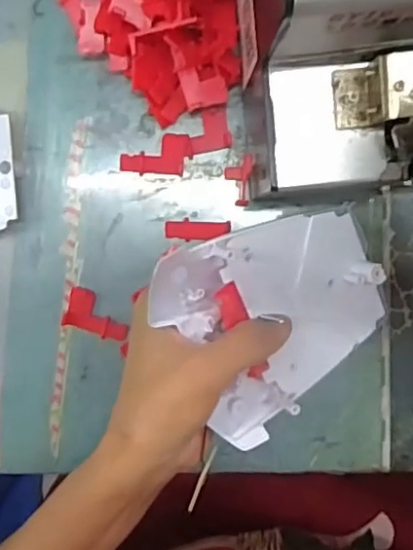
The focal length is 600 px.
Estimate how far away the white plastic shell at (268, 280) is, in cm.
28.6
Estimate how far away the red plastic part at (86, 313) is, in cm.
34.6
